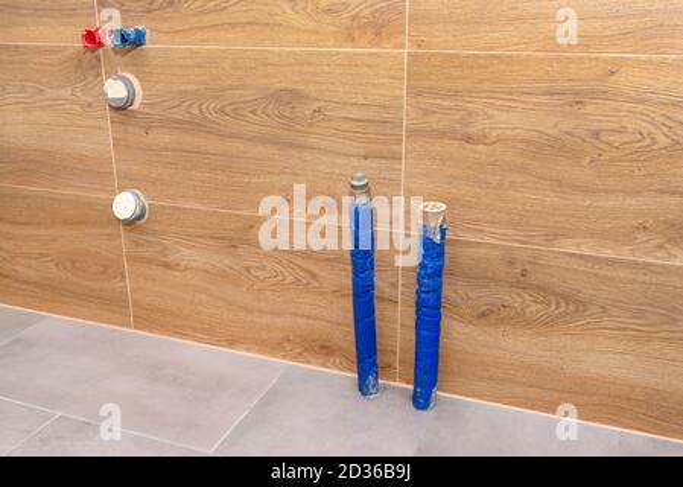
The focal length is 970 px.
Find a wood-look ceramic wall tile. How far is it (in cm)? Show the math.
Pixel: (259, 125)
Edge pixels: (113, 128), (402, 119)
Apparent span = √((402 - 113)² + (128 - 119)²) = 289 px
Real span ≈ 50.0 cm
Distance from the camera = focal length · real span / apparent span = 970 · 50.0 / 289 = 167.8 cm
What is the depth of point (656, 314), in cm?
153.4
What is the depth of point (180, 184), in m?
1.778
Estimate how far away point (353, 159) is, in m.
1.630
